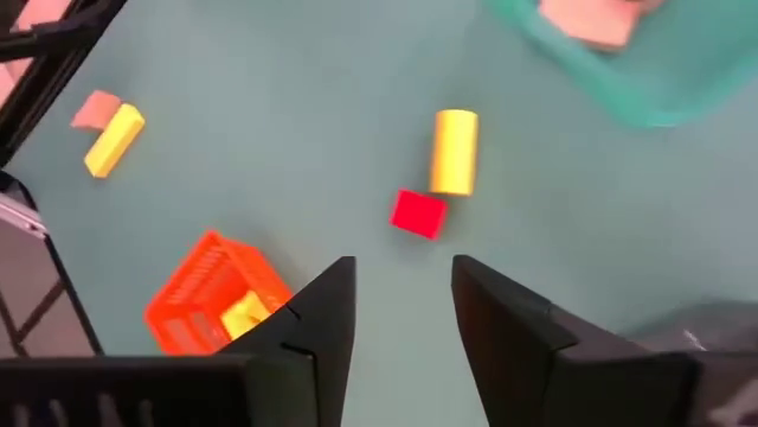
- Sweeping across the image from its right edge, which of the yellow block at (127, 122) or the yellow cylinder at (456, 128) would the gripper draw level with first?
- the yellow cylinder
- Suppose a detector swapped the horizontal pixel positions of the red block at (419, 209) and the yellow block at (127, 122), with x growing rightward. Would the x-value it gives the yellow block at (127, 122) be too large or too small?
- too large
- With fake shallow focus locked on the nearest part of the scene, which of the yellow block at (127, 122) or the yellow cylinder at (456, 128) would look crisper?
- the yellow cylinder
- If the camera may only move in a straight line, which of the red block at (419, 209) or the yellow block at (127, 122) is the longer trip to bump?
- the yellow block
